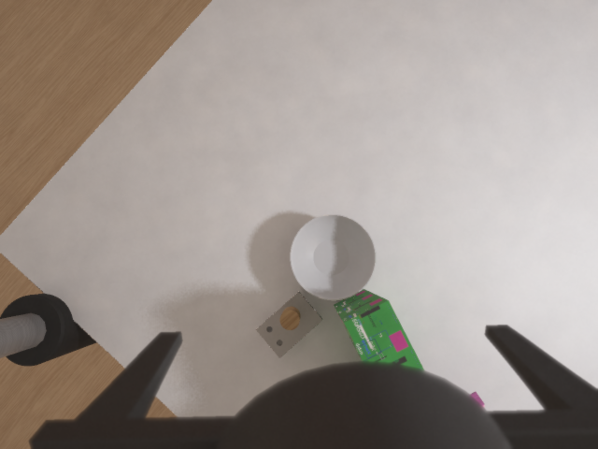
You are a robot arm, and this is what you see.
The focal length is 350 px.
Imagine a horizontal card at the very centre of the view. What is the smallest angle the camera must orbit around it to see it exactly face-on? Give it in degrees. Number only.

6

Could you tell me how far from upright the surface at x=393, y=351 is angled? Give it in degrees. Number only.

90

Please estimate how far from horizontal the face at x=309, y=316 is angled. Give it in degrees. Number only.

0

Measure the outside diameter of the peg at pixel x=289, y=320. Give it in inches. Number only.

0.9

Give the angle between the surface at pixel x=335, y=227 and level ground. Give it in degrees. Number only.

44

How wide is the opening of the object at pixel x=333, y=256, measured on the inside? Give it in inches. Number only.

4.0

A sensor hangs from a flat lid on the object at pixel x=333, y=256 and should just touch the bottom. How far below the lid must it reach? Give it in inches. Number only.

1.5

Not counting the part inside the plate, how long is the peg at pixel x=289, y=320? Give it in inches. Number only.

1.3

